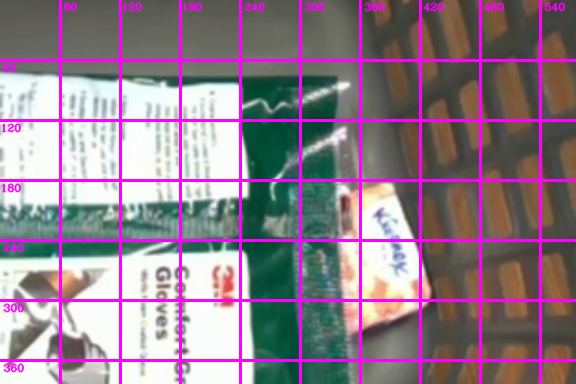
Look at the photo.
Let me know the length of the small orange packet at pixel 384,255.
5.6 cm
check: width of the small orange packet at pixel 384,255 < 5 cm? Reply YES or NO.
YES
